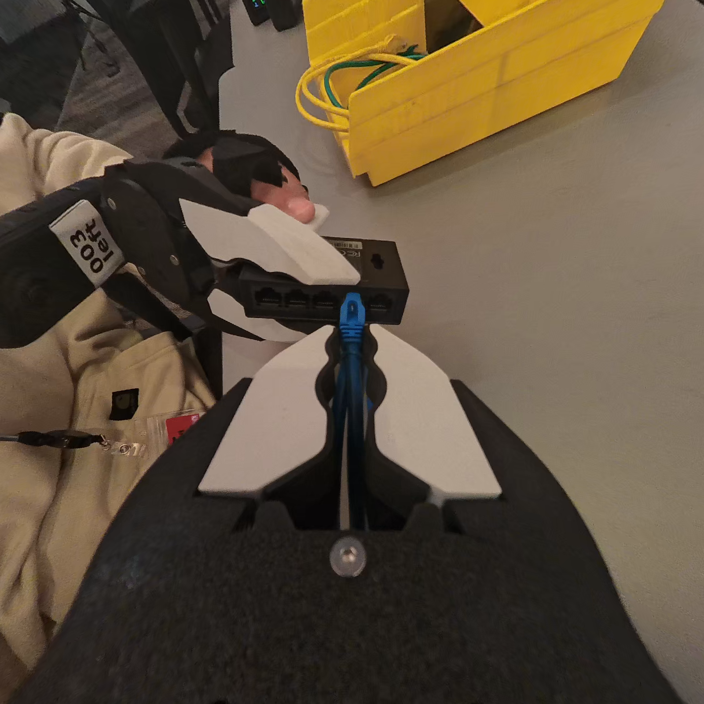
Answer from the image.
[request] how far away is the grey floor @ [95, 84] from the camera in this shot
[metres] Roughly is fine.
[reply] 2.55m from the camera.
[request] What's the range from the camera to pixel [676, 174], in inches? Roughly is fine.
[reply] Approximately 10in.
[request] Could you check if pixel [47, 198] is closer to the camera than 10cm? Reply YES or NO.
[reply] NO.
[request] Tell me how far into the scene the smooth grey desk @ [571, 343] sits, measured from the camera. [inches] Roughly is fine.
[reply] Looks like 9in.
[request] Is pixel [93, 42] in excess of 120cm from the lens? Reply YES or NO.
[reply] YES.
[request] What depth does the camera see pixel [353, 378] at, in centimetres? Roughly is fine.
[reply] It's 12cm away.
